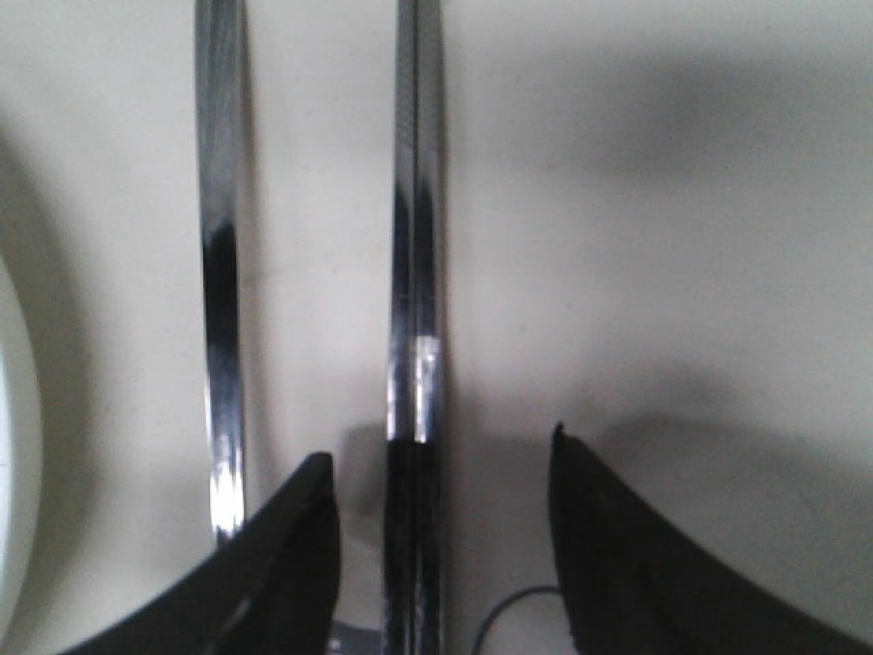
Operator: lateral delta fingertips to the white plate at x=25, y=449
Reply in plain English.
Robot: About 8.1 centimeters to the left.
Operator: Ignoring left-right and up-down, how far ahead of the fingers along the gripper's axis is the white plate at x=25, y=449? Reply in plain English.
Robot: 1.4 centimeters in the pointing direction.
